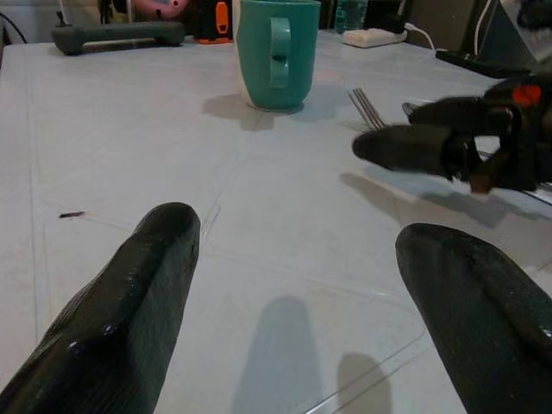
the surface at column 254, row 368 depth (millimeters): 124
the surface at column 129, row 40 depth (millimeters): 613
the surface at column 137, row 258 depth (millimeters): 69
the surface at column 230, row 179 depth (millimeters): 232
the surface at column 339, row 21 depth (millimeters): 818
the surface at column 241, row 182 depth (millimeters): 230
